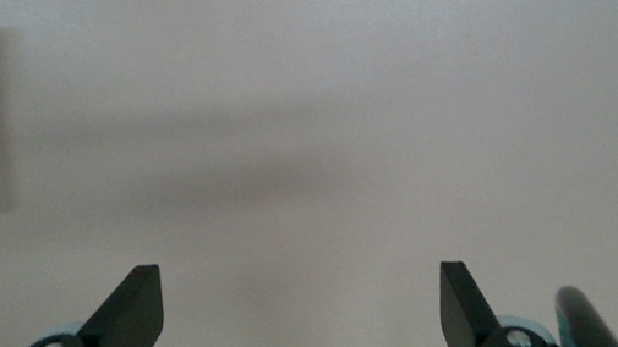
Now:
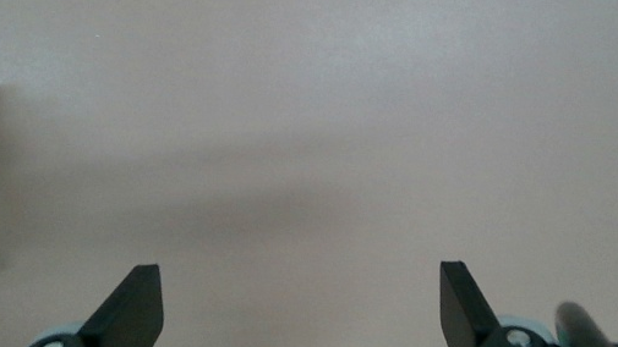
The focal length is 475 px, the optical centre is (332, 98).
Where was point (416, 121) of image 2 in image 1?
[422, 62]
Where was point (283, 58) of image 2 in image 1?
out of view
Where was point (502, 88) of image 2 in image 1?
[510, 28]
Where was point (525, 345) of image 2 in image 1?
on the gripper
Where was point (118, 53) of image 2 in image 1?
out of view
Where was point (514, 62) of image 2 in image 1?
[524, 2]
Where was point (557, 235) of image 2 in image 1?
[560, 176]
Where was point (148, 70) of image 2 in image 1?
[148, 9]
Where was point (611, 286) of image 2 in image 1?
[611, 226]
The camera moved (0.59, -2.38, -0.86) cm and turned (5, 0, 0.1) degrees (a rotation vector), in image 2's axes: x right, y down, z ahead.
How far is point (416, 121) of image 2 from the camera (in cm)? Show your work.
In image 1: (422, 62)
Lens distortion: small
With the camera's turn undone = (422, 62) rotated by (-5, 0, -0.1) degrees = (422, 103)
Shift in y = 103 − 121 = -18 px
Pixels from centre = 103 − 98 = 5 px
Depth = (focal length × move down − pixels from centre × move ahead) ÷ shift = (475 × (-2.38) − 5 × (-0.86)) ÷ (-18) = (-1130.5 − (-4.3)) ÷ (-18) = -1126.2 ÷ (-18) = 62.6 cm
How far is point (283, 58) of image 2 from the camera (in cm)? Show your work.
In image 1: out of view, so can't triangulate
Depth ≈ 62.6 cm
